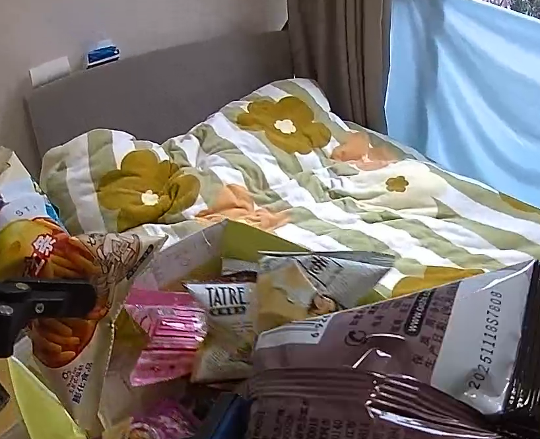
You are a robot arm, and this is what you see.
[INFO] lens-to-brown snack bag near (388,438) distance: 7.7 centimetres
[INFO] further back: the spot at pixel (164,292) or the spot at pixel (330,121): the spot at pixel (330,121)
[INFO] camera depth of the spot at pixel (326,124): 138.2 centimetres
